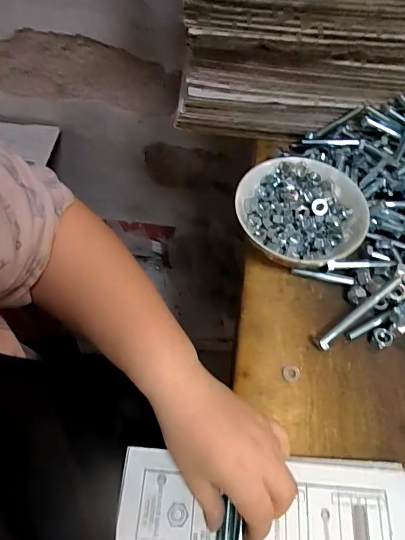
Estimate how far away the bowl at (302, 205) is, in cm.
42.2
